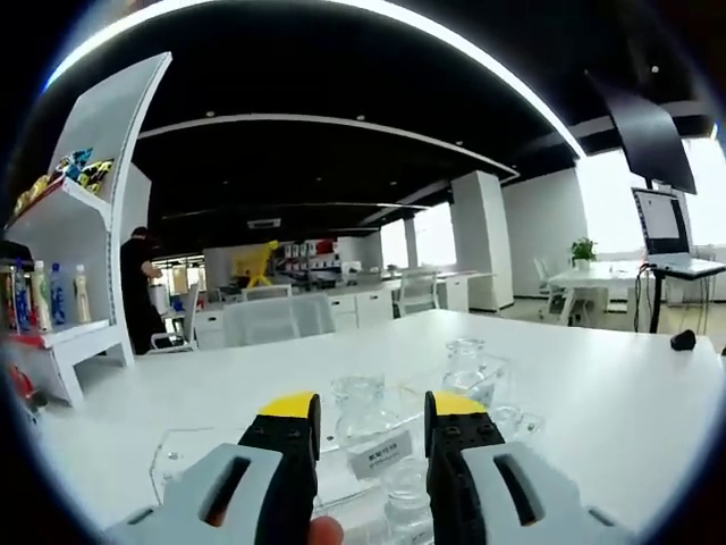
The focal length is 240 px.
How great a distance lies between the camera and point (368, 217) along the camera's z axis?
5.641 meters

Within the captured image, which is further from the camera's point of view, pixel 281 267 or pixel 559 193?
pixel 281 267

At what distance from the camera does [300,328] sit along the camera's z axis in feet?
3.027

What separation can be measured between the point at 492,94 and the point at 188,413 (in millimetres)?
3449

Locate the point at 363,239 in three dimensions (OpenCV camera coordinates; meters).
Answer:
(-0.161, -0.856, 5.478)

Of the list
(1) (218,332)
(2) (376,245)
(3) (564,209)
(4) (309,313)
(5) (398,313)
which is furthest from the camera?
(2) (376,245)

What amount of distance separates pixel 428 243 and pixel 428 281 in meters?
2.915

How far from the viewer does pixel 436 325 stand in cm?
86.5

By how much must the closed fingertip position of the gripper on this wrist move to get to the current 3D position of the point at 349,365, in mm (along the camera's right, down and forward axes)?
(-48, 169, 442)

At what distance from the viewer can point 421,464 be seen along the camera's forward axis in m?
0.135

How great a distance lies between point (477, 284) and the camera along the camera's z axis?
3980 mm

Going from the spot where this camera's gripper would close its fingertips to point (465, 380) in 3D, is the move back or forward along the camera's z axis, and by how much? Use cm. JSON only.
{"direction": "forward", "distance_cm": 7.4}

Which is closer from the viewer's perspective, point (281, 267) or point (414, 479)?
point (414, 479)

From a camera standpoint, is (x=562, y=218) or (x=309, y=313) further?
(x=562, y=218)

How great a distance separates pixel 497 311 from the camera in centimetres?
364.6

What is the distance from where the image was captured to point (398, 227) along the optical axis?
553.8 centimetres

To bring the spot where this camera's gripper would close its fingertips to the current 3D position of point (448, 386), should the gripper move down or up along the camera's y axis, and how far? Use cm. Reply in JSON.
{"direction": "down", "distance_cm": 5.4}

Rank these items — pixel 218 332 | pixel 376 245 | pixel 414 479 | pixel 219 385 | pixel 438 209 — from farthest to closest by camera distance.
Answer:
pixel 376 245, pixel 438 209, pixel 218 332, pixel 219 385, pixel 414 479

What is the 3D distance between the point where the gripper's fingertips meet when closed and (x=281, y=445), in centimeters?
6.7

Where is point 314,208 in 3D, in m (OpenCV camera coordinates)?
(-1.207, -1.469, 4.964)

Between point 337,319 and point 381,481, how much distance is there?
2.195 metres

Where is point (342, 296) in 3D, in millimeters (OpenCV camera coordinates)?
(-276, 199, 2311)

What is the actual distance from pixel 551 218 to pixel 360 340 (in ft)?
15.719

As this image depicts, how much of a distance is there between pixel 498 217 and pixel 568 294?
280.2cm

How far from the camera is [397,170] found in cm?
396.3

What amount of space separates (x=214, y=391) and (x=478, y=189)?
4.486m

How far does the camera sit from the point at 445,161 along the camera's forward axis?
367.8 centimetres
